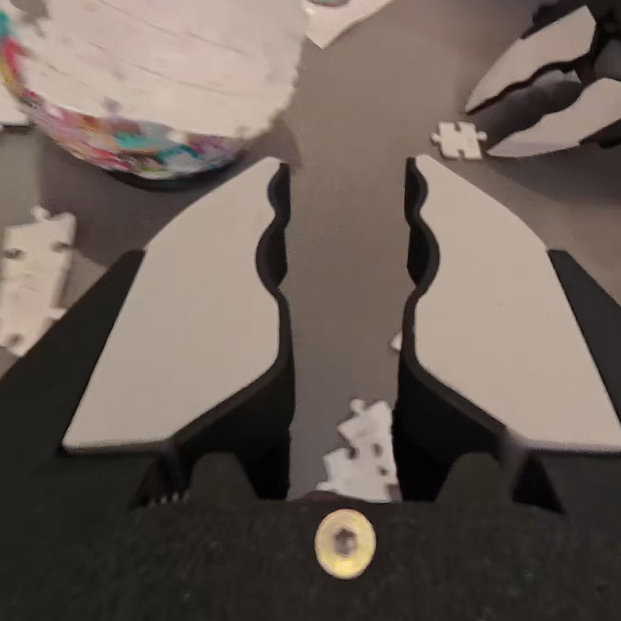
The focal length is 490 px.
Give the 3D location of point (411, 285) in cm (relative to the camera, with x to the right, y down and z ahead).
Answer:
(5.8, -1.8, 27.7)

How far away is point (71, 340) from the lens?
0.267 feet

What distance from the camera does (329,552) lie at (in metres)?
0.06

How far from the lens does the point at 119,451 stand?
0.07m

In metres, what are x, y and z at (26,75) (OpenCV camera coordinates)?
(-0.104, -0.088, 0.175)

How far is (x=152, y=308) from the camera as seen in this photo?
0.09 metres

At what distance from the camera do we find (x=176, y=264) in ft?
0.30

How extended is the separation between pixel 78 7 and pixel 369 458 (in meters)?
0.26

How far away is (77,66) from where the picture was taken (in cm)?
24.0

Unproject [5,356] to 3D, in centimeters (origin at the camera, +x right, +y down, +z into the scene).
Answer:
(-13.1, 1.4, 23.7)

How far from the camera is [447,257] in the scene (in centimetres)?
9.0

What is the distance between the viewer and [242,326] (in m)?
0.08

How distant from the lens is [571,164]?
1.046 feet
